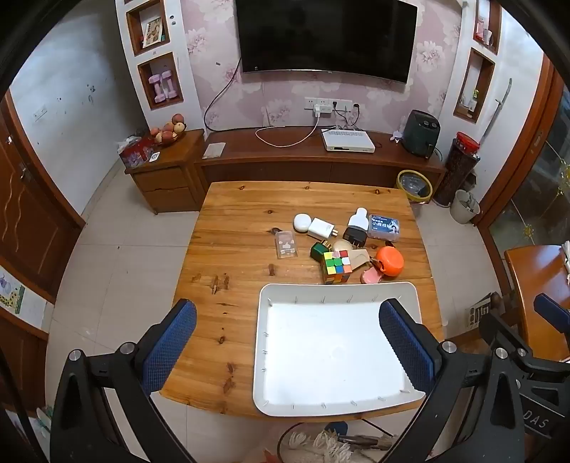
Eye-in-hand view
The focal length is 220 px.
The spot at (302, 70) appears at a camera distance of 1041 millimeters.
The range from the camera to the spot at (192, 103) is 1168 millimeters.
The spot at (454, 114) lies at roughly 1066 millimeters from the camera.
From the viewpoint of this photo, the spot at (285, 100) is 1273 millimeters away.
